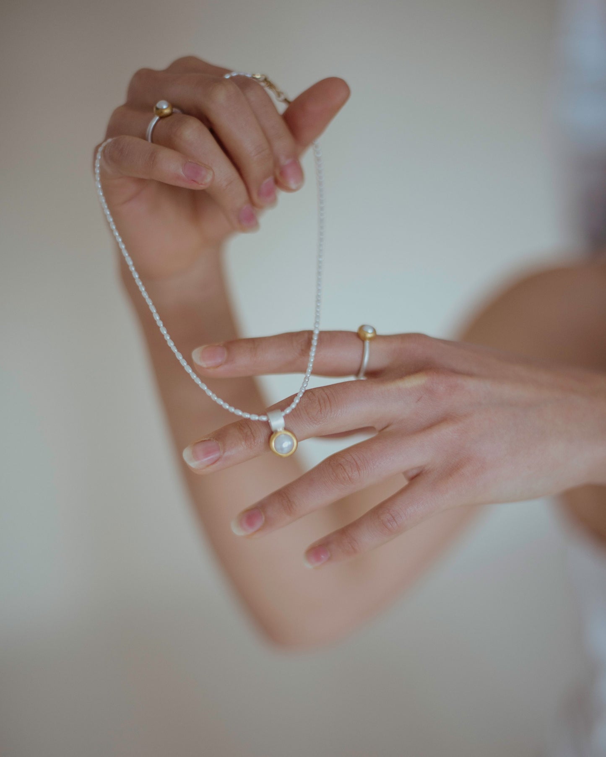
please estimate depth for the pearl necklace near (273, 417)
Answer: Around 351 mm.
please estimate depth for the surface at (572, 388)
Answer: Around 427 mm.
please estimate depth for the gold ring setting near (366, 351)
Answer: Around 389 mm.
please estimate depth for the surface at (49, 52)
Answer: Around 440 mm.
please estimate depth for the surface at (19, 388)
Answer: Around 497 mm.
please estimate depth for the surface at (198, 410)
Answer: Around 448 mm.
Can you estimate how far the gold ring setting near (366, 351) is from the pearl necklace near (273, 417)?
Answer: roughly 64 mm
